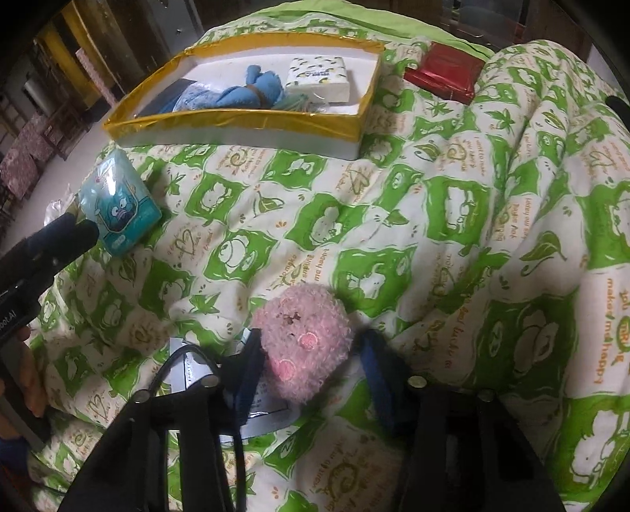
Suppose the right side of the image were blacked out. Would the part of the blue cloth at x=197, y=97 be hidden?
=> no
When adding a border on one side to centre the blue cloth at x=197, y=97, which side is left without a border, right or left?
=> right
